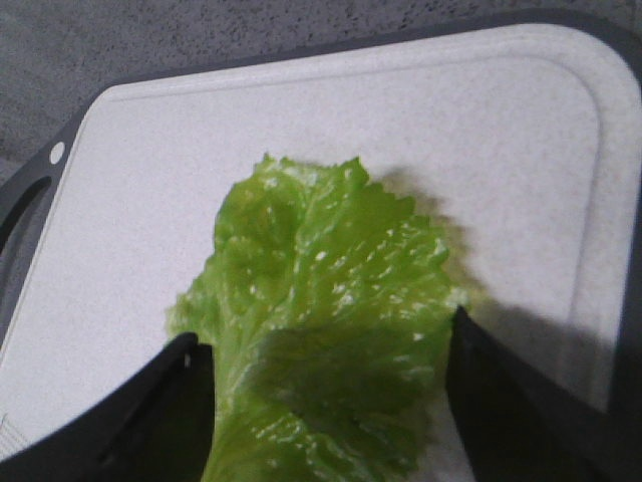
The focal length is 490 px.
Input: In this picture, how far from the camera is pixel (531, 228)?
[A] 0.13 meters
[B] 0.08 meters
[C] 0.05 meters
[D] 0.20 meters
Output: [A]
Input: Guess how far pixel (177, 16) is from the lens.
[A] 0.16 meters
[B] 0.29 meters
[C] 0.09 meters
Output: [B]
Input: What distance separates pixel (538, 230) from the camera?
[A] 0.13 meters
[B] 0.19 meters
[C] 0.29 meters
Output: [A]
